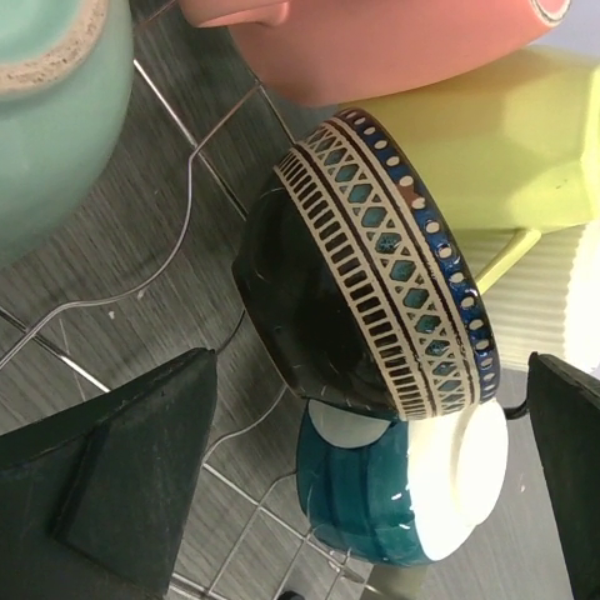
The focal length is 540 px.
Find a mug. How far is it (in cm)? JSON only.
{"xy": [400, 481], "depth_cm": 21.3}
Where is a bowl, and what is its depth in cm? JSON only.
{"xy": [355, 284], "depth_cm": 14.3}
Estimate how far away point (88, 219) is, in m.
0.20
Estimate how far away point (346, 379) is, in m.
0.16
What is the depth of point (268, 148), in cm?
27.3
